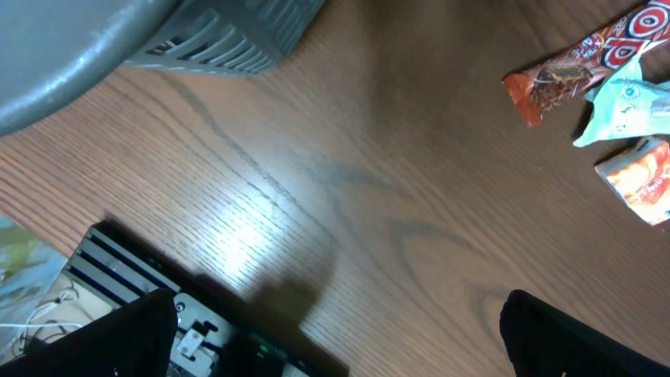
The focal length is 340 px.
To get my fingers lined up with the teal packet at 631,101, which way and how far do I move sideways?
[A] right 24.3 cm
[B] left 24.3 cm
A
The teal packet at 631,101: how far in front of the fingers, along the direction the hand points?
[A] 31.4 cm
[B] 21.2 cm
B
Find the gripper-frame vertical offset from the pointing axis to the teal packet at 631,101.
Up 1.5 cm
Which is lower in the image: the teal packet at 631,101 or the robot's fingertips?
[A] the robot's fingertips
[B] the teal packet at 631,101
A
